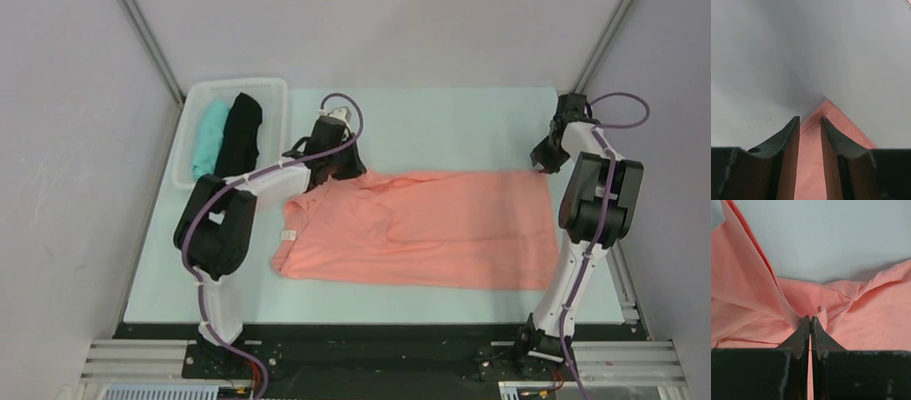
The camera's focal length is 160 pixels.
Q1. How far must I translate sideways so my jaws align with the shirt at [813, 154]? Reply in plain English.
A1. The off-center distance of the shirt at [813, 154] from the gripper centerline is 4 millimetres to the right.

